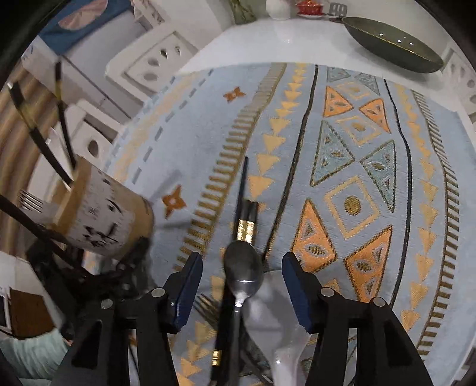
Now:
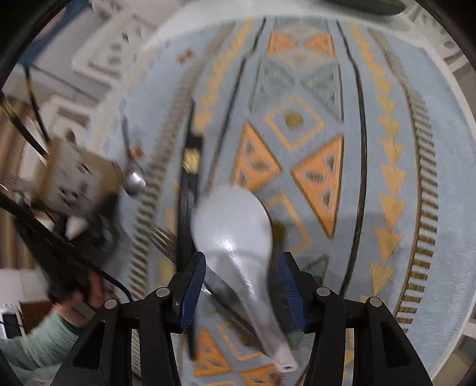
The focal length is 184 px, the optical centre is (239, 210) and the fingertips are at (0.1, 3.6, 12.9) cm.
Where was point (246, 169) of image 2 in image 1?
[303, 251]
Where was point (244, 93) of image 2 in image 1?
[305, 163]
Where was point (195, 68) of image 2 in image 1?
[249, 116]
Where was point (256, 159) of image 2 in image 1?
[314, 243]
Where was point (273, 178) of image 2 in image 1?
[327, 263]
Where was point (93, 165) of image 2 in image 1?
[124, 204]
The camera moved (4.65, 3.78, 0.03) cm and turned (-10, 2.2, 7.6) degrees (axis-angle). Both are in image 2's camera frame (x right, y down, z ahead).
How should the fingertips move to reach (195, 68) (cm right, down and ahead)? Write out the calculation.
Match in image 1: (249, 116)
Lens distortion: too large to triangulate
Depth by eye ≈ 19.8 cm
Right of the camera ≈ -6.2 cm
Down from the camera ≈ -20.4 cm
From the fingertips = (right, down, depth) - fingertips = (-6.2, -20.4, 19.8) - (0.1, 3.6, 12.9) = (-6.3, -24.0, 6.9) cm
Would closing now pinch that exact spot? no
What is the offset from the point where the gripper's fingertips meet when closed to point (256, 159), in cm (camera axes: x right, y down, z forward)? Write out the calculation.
Match in image 1: (314, 243)
Lens distortion: too large to triangulate
Depth by eye ≈ 15.4 cm
Right of the camera ≈ 1.5 cm
Down from the camera ≈ -4.4 cm
From the fingertips = (right, down, depth) - fingertips = (1.5, -4.4, 15.4) - (0.1, 3.6, 12.9) = (1.4, -8.0, 2.5) cm
Would closing now pinch that exact spot? no
